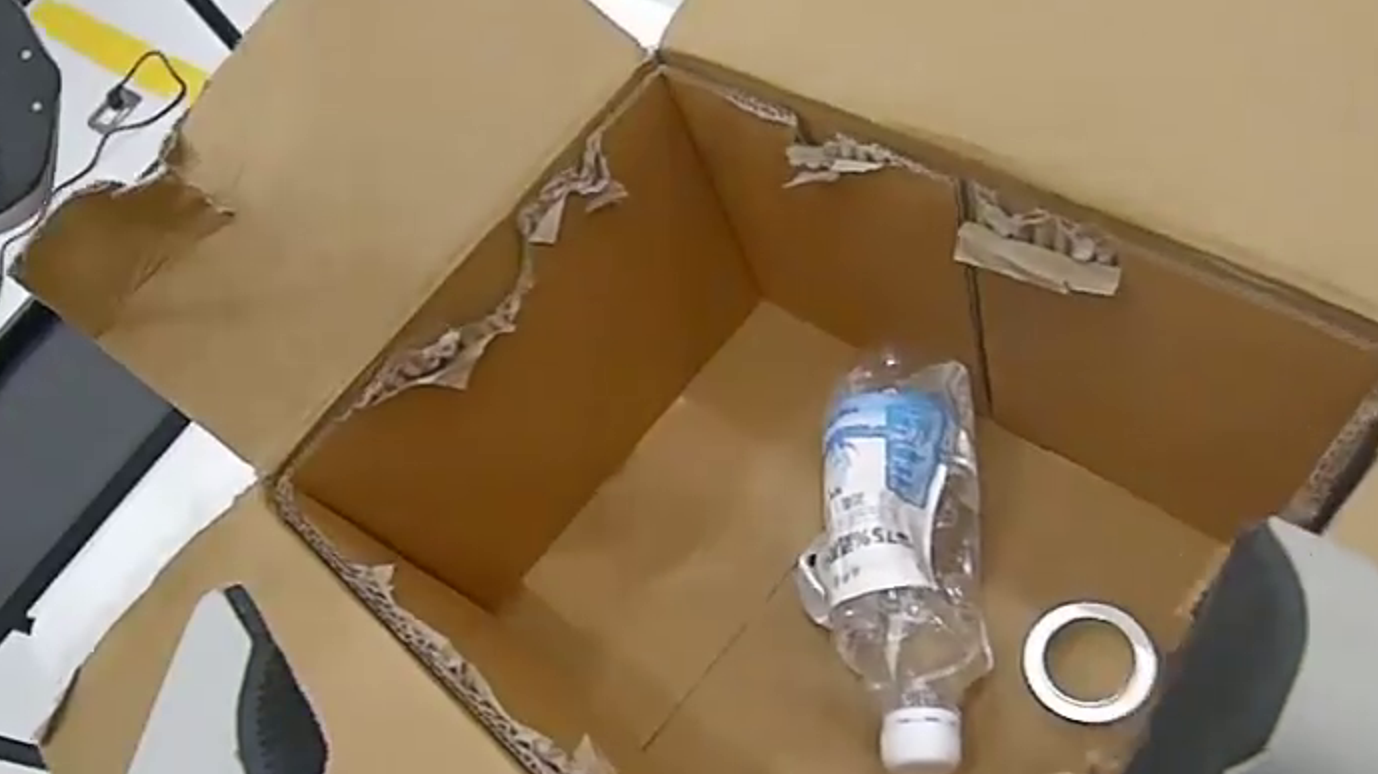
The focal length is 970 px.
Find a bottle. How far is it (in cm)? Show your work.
Location: (901, 429)
Edges: (819, 573), (976, 561)
Size in pixels = √((976 - 819)² + (573 - 561)²) = 157 px
Physical size ≈ 6.5 cm
Depth = focal length · physical size / size in pixels = 970 · 6.5 / 157 = 40.2 cm
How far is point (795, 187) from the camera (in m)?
0.403
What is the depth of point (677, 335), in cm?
48.6
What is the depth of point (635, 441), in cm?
49.9
